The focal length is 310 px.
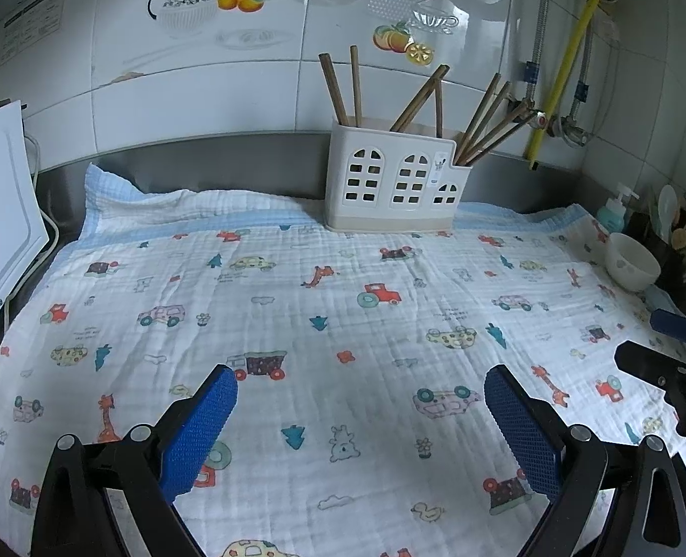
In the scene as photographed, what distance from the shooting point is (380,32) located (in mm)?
338

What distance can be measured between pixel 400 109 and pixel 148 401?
0.488m

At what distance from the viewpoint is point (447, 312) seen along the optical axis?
298 millimetres

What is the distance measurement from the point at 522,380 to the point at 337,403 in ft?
0.546

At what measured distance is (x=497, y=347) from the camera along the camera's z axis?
262mm

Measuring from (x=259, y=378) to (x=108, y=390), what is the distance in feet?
0.441

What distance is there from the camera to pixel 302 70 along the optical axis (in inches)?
14.18

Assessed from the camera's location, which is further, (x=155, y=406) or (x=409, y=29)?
(x=409, y=29)

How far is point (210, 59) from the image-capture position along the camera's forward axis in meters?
0.317

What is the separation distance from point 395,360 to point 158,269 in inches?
10.86

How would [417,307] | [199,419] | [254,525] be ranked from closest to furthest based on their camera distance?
[199,419] → [254,525] → [417,307]

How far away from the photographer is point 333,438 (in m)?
0.191

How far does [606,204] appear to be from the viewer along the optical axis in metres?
0.442

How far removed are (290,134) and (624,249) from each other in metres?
0.621

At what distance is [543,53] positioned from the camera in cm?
36.6

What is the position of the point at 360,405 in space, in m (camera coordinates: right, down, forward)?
(0.012, 0.093, 0.213)

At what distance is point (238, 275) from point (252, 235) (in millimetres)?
83

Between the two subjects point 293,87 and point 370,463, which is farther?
point 293,87

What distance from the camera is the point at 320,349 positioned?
0.251 meters

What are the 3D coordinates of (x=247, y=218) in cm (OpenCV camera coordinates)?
(-13.2, -8.2, 40.6)

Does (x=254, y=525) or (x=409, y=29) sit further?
(x=409, y=29)

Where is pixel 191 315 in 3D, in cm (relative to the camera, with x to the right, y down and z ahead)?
(-14.2, 3.5, 26.4)

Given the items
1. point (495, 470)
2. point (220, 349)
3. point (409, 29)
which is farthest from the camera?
point (409, 29)
